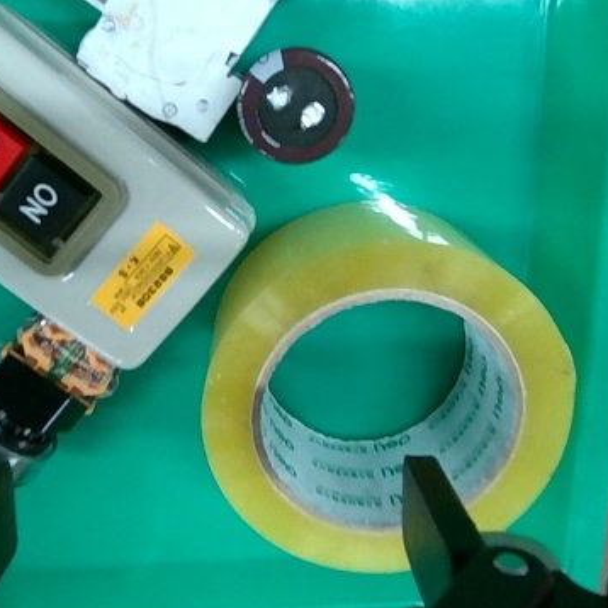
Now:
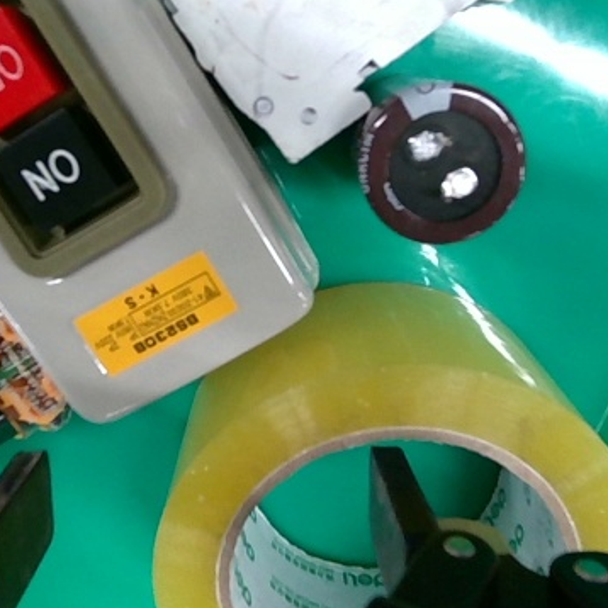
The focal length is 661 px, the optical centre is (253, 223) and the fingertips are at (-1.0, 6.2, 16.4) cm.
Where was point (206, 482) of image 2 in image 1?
[222, 386]
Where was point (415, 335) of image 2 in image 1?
[339, 234]
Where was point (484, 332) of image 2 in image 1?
[397, 217]
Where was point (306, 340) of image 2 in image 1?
[265, 266]
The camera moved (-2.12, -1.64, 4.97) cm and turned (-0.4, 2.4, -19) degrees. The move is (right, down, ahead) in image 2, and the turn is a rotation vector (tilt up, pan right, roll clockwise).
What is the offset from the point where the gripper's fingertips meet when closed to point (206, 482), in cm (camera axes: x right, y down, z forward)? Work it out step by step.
Same point in image 1: (222, 386)
Lens distortion: small
Without the rotation = (222, 386) rotated by (0.4, -2.4, 19) degrees = (144, 358)
Parallax in y = 358 − 482 = -124 px
Pixels from centre = 358 − 223 = 135 px
Depth = (focal length × move down − pixels from centre × move ahead) ÷ parallax = (661 × (-1.64) − 135 × 4.97) ÷ (-124) = (-1084.04 − 670.95) ÷ (-124) = -1754.99 ÷ (-124) = 14.2 cm
Right of the camera = (x − centre x) × depth ÷ focal length = (206 − 253) × 14.2 ÷ 661 = -1.0 cm
Down from the camera = (y − centre y) × depth ÷ focal length = (482 − 223) × 14.2 ÷ 661 = 5.6 cm
Offset = (right, down, depth) − fingertips = (-1.0, 5.6, 14.2) − (-1.0, 6.2, 16.4) = (0.0, -0.6, -2.2) cm
Between the fingers? yes
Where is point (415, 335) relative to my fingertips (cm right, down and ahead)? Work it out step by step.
Same point in image 1: (339, 234)
Lens distortion: small
Without the rotation = (339, 234) rotated by (0.4, -2.4, 19) degrees = (304, 252)
Parallax in x = 304 − 415 = -111 px
Pixels from centre = 304 − 253 = 51 px
Depth = (focal length × move right − pixels from centre × move ahead) ÷ parallax = (661 × (-2.12) − 51 × 4.97) ÷ (-111) = (-1401.32 − 253.47) ÷ (-111) = -1654.79 ÷ (-111) = 14.9 cm
Right of the camera = (x − centre x) × depth ÷ focal length = (415 − 253) × 14.9 ÷ 661 = 3.7 cm
Down from the camera = (y − centre y) × depth ÷ focal length = (335 − 223) × 14.9 ÷ 661 = 2.5 cm
Offset = (right, down, depth) − fingertips = (3.7, 2.5, 14.9) − (-1.0, 6.2, 16.4) = (4.7, -3.7, -1.5) cm
Between the fingers? no
